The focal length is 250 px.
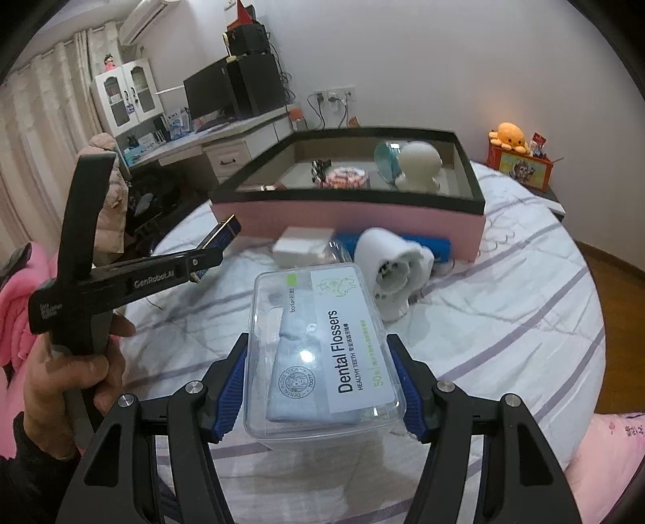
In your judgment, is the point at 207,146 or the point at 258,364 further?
the point at 207,146

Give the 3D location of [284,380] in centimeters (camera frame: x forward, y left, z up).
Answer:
(8.4, 1.2, -3.8)

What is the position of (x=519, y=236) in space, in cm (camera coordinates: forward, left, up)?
(19.6, -21.1, 4.2)

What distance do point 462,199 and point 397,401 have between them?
0.158 m

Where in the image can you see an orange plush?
(511, 136)

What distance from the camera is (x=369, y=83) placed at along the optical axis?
1.008 meters

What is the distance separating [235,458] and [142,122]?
2.612 m

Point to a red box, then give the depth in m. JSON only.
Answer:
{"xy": [519, 171], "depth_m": 0.785}

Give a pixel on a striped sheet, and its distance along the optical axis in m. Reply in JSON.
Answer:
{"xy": [504, 302], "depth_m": 0.152}

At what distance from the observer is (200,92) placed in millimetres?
1226

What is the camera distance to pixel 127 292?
0.365ft

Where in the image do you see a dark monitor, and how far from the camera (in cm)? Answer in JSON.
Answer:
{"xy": [205, 94], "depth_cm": 122.6}

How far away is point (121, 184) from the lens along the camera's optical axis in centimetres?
121.0

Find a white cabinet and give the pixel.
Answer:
[129, 96]

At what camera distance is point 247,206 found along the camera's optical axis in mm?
245

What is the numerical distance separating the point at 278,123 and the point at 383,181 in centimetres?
115.7

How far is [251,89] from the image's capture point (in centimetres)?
98.9

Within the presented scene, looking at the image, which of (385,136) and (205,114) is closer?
(385,136)

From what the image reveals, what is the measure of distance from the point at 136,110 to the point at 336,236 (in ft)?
8.252

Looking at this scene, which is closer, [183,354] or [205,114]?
[183,354]

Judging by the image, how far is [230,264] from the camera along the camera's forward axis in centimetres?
24.6

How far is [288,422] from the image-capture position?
7.2 cm
